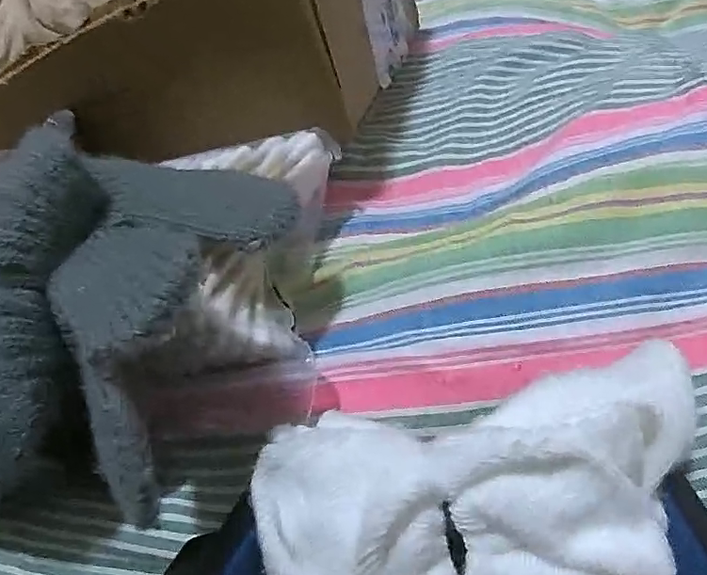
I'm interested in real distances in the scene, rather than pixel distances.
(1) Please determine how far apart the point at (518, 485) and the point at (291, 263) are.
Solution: Approx. 9.4 cm.
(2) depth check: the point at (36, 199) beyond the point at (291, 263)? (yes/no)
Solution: No.
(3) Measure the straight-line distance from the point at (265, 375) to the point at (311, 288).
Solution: Approx. 3.6 cm.
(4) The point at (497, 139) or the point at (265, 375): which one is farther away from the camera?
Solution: The point at (497, 139).
